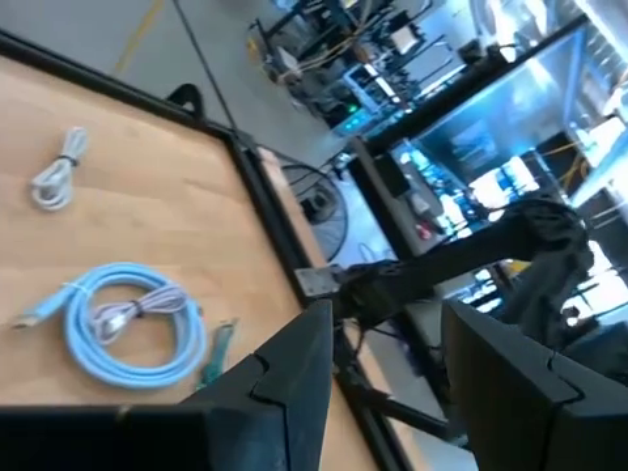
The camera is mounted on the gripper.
1. From this vantage point, how far off is the surface at column 291, row 424 in cm?
6.2 centimetres.
2. Does the surface at column 20, row 352 sit beyond the 72 centimetres mark from the camera? (Y/N)
N.
3. How far does the surface at column 374, row 297 lie from the point of view of this shot in cm?
66.1 centimetres.
4. Could you estimate how far the surface at column 506, row 329 is from the camera in cm?
8.4 centimetres.
5. Guess how far the surface at column 287, row 68 is from the lens. (Unit: cm)
411.2 centimetres.
6. Would the surface at column 183, row 338 be more than 78 centimetres from the camera in this shot? (Y/N)
N.
